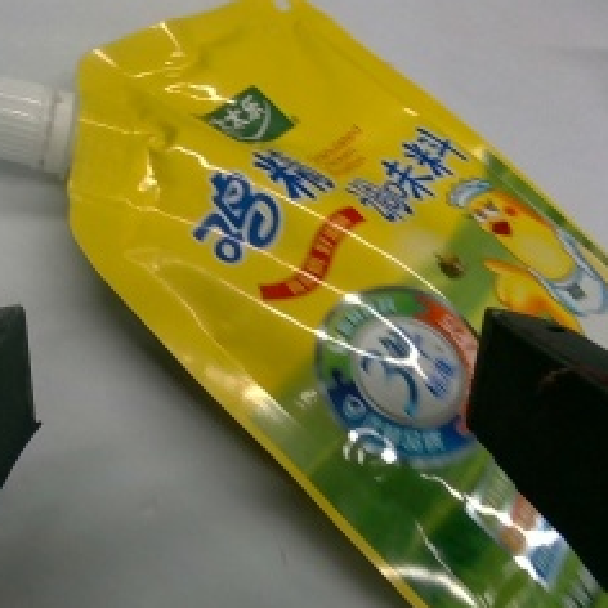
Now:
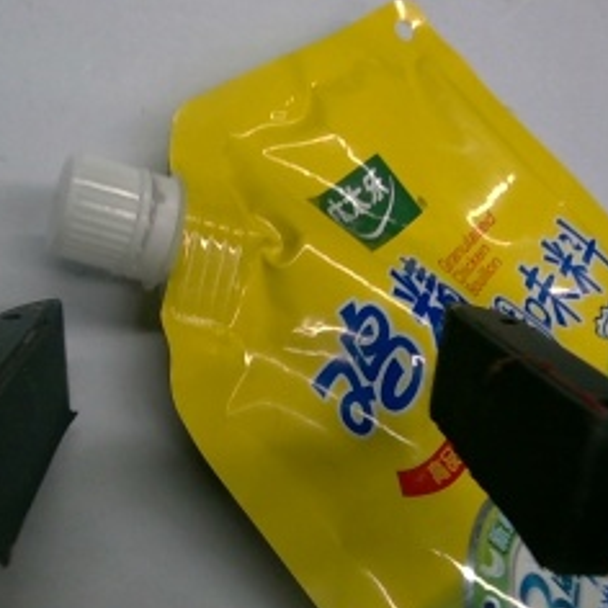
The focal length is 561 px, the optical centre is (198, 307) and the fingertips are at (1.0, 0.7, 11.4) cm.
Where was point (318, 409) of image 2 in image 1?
[197, 249]
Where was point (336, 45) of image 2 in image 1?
[220, 15]
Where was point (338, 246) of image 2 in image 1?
[216, 137]
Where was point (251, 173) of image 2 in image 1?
[144, 99]
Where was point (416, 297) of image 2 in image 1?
[274, 168]
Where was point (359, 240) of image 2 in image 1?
[237, 141]
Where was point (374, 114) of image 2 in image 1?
[254, 61]
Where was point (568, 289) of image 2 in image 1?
[424, 174]
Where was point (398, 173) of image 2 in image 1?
[273, 99]
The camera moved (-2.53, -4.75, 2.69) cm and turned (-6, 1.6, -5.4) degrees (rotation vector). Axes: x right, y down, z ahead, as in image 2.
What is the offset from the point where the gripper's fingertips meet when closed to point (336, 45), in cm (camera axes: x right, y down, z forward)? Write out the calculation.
In image 1: (220, 15)
Lens distortion: small
With the camera's turn undone = (220, 15) rotated by (6, -1.6, 5.4) degrees = (237, -61)
Shift in y = -61 - 45 = -106 px
Pixels from centre = -61 - 307 = -368 px
Depth = (focal length * move down - pixels from centre * move ahead) / shift = (561 * (-4.75) - (-368) * 2.69) / (-106) = (-2664.75 - (-989.92)) / (-106) = -1674.83 / (-106) = 15.8 cm
Right of the camera = (x - centre x) * depth / focal length = (336 - 198) * 15.8 / 561 = 3.9 cm
Down from the camera = (y - centre y) * depth / focal length = (45 - 307) * 15.8 / 561 = -7.4 cm
From the fingertips = (right, down, depth) - fingertips = (3.9, -7.4, 15.8) - (1.0, 0.7, 11.4) = (2.9, -8.1, 4.4) cm
Between the fingers? no
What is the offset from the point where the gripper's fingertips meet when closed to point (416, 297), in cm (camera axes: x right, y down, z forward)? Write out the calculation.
In image 1: (274, 168)
Lens distortion: small
With the camera's turn undone = (274, 168) rotated by (6, -1.6, 5.4) degrees = (276, 112)
Shift in y = 112 - 297 = -185 px
Pixels from centre = 112 - 307 = -195 px
Depth = (focal length * move down - pixels from centre * move ahead) / shift = (561 * (-4.75) - (-195) * 2.69) / (-185) = (-2664.75 - (-524.55)) / (-185) = -2140.2 / (-185) = 11.6 cm
Right of the camera = (x - centre x) * depth / focal length = (416 - 198) * 11.6 / 561 = 4.5 cm
Down from the camera = (y - centre y) * depth / focal length = (297 - 307) * 11.6 / 561 = -0.2 cm
From the fingertips = (right, down, depth) - fingertips = (4.5, -0.2, 11.6) - (1.0, 0.7, 11.4) = (3.5, -0.9, 0.2) cm
Between the fingers? maybe
